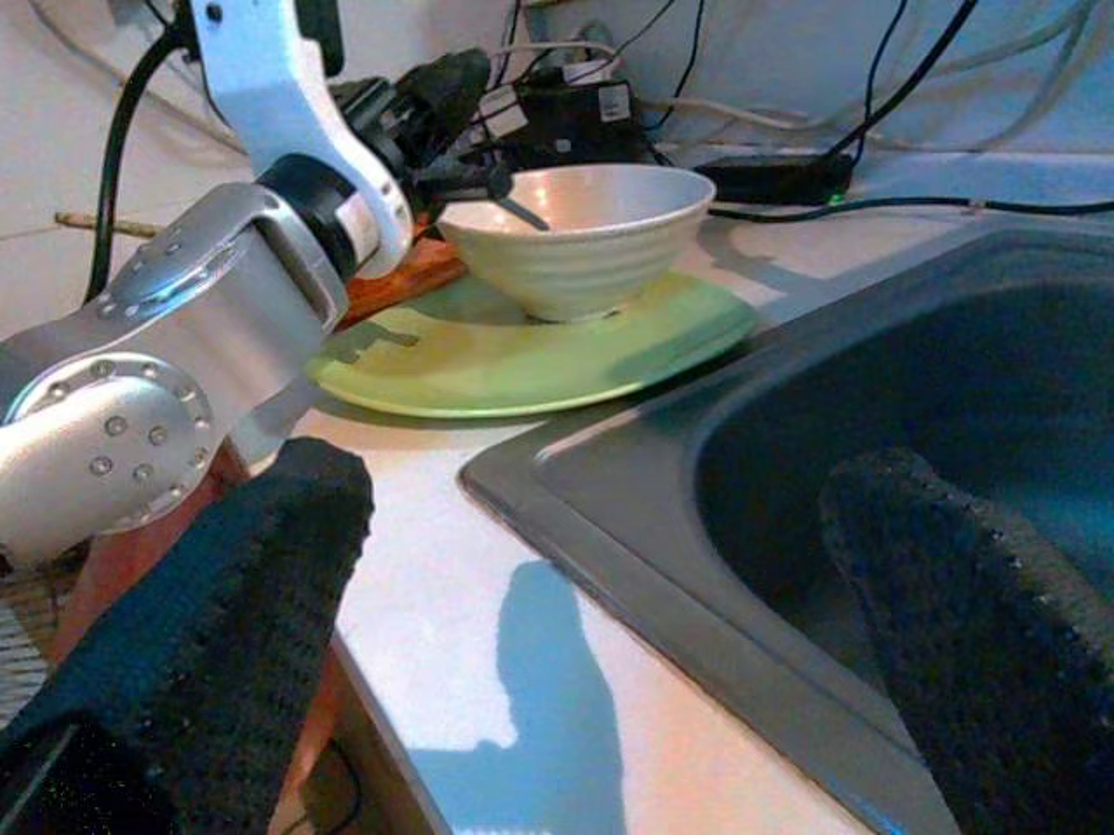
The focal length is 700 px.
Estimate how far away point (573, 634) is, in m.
0.20
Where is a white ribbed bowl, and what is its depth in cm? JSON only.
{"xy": [571, 237], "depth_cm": 34.0}
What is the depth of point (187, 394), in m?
0.21
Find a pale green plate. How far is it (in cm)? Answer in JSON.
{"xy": [523, 362], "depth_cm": 36.4}
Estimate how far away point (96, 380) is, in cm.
19.3
